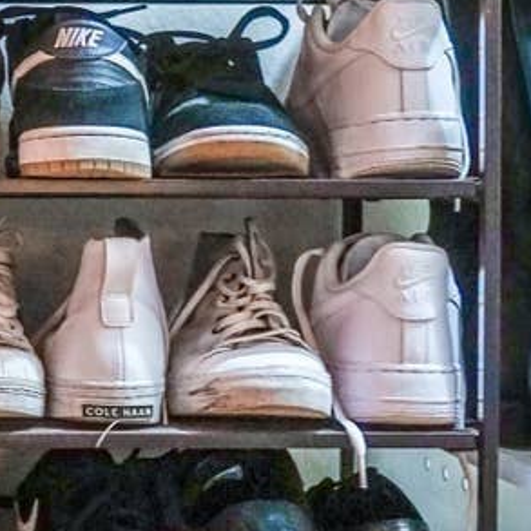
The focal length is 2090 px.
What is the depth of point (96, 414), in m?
1.32
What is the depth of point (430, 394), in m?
1.31
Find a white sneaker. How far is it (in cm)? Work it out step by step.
Position in the image: (107, 336)
Edges: (98, 421), (124, 220)
Size in pixels = sqrt((124 - 98)**2 + (421 - 220)**2) = 203 px
Actual size ~ 12.9 cm
Depth = focal length * actual size / size in pixels = 2090 * 12.9 / 203 = 132.8 cm
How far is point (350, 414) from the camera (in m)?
1.33
